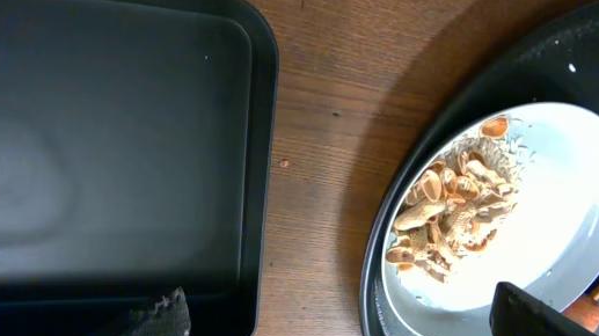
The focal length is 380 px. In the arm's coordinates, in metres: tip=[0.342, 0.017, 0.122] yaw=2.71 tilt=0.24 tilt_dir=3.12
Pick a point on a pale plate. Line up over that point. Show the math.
Pale plate: at (552, 249)
Where the gripper would land: (291, 150)
Gap right in the image ≈ 0.198 m
Gap up in the image ≈ -0.094 m
Image right, in the arm's axes = (cos(yaw), sin(yaw)) = (cos(2.71), sin(2.71)) = (-0.908, 0.418)
Image up, in the arm's axes = (-sin(yaw), cos(yaw)) = (-0.418, -0.908)
Move = gap right · image right + gap up · image up = 0.198 · (-0.908, 0.418) + (-0.094) · (-0.418, -0.908) = (-0.140, 0.168) m
New position = tip + move = (0.342, 0.017) + (-0.140, 0.168) = (0.202, 0.185) m
Length of the move = √((-0.140)² + 0.168²) = 0.219 m
Already lined up (within 0.02 m)? 0.219 ≥ 0.02, so no
